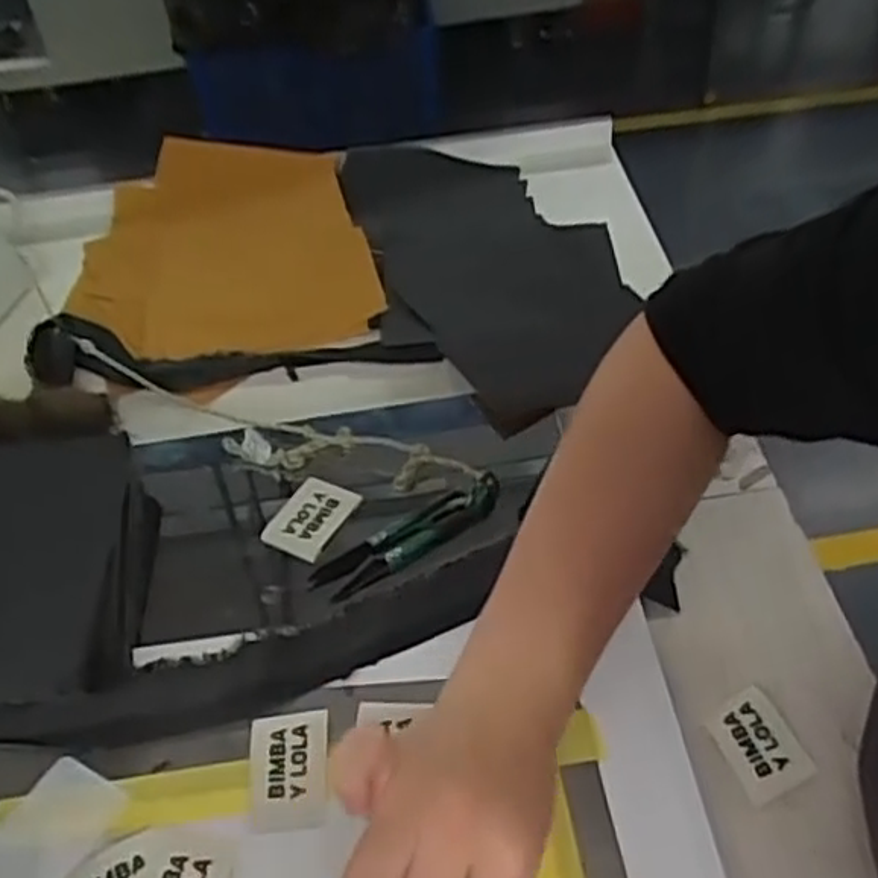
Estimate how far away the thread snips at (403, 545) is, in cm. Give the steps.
Opposite edges: (313, 588), (499, 484)
Real size ≈ 11.4 cm
Size in pixels = √((499 - 313)² + (588 - 484)²) = 213 px
Focal length ≈ 960 px
Distance from the camera = focal length × real size / size in pixels = 960 × 11.4 / 213 = 51.4 cm
